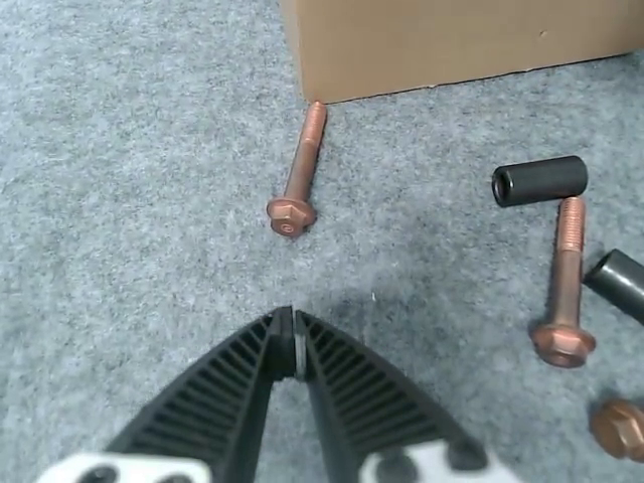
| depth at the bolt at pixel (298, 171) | 205 millimetres |
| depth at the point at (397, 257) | 195 millimetres |
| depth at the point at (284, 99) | 240 millimetres |
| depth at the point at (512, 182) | 191 millimetres |
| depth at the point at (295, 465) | 159 millimetres |
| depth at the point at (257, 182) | 215 millimetres |
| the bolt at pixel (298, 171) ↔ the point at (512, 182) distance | 92 millimetres |
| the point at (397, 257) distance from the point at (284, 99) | 107 millimetres |
